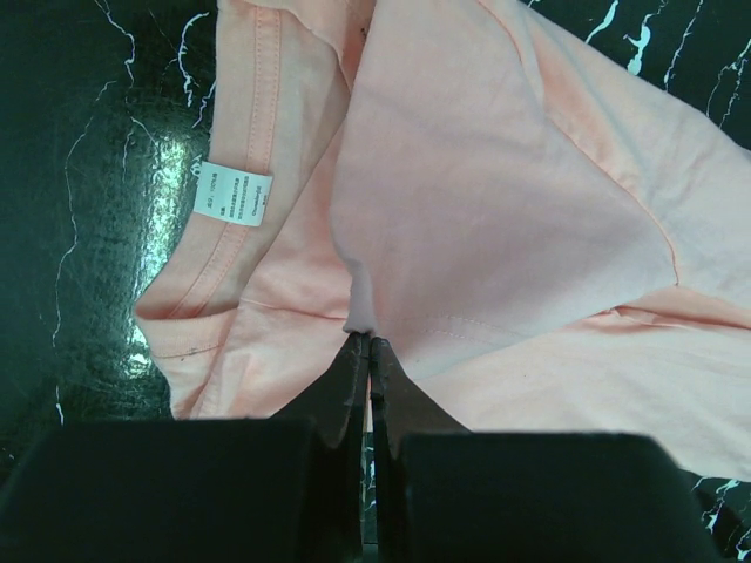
<question>Determine the physical width of the small white label.</question>
<answer>3.3 centimetres</answer>
<question>When you look at this photo, can you tell me which of the two, the small white label or the cloth, is positioned farther away from the camera that took it?</question>
<answer>The cloth</answer>
